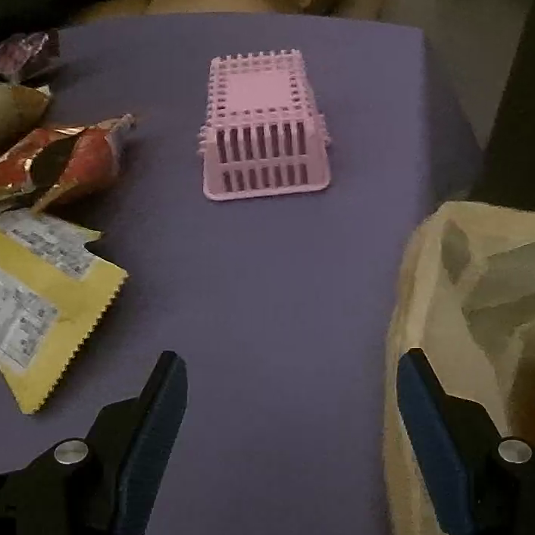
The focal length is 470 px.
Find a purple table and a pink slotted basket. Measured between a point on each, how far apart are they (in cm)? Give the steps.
Purple table: pixel (290, 281), depth ≈ 18.1 cm
Pink slotted basket: pixel (263, 129), depth ≈ 19.4 cm
Offset across the image ≈ 6.4 cm
Depth offset = 19.4 - 18.1 = 1.3 cm
Total distance = √(offset across the image² + depth offset²) = √(6.4² + 1.3²) = 6.5 cm
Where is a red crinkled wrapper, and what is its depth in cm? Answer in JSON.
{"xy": [62, 167], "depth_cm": 18.6}
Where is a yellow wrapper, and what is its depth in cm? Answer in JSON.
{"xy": [25, 295], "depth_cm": 15.8}
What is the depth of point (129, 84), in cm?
28.9
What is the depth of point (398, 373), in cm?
11.6
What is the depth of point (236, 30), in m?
0.326
